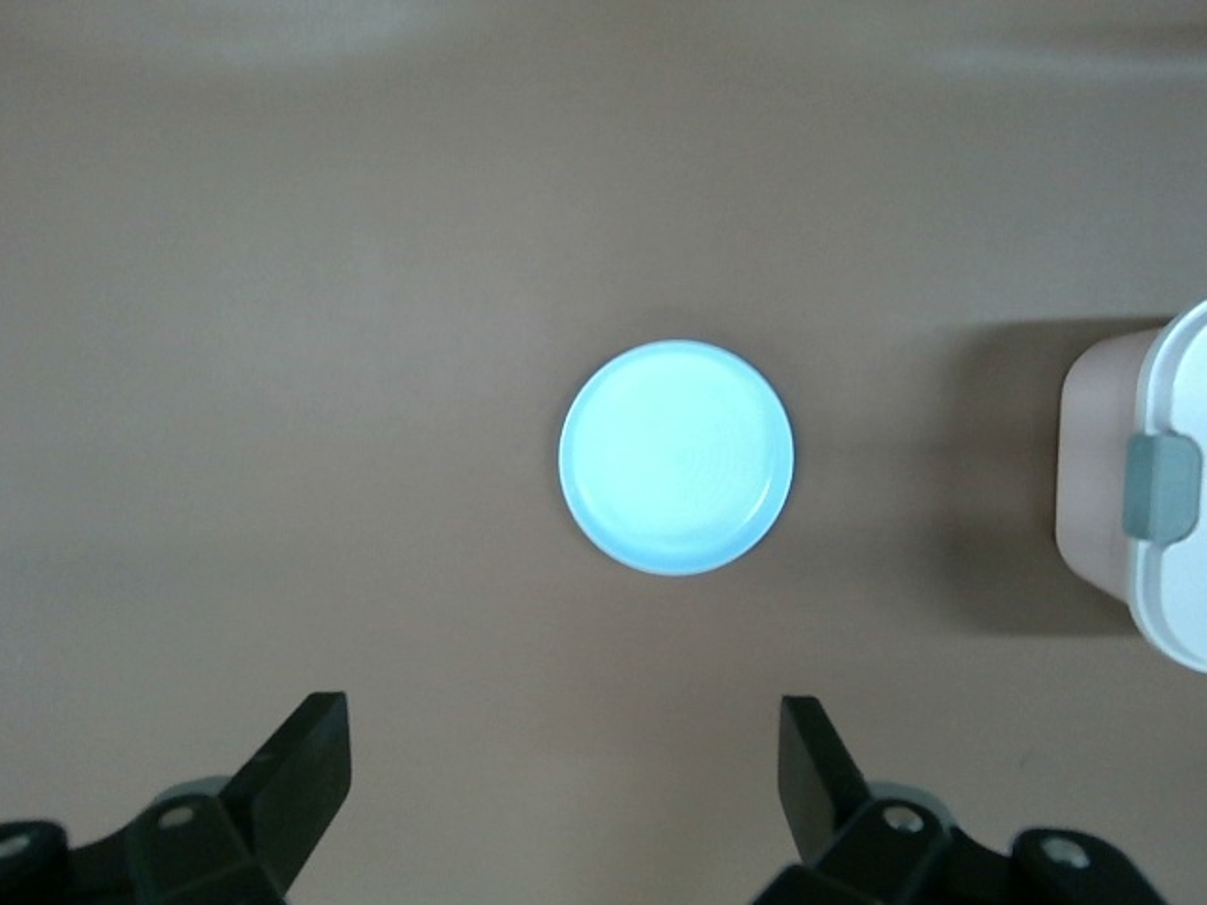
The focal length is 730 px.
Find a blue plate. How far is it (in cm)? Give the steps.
Pixel: (676, 434)
Edge pixels: (561, 458), (793, 458)
Size in pixels = 793 − 561 = 232 px
Physical size ≈ 18.5 cm
Distance = focal length × physical size / size in pixels = 730 × 18.5 / 232 = 58.2 cm
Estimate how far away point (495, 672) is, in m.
0.626
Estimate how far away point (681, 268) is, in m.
0.584
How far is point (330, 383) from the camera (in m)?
0.605
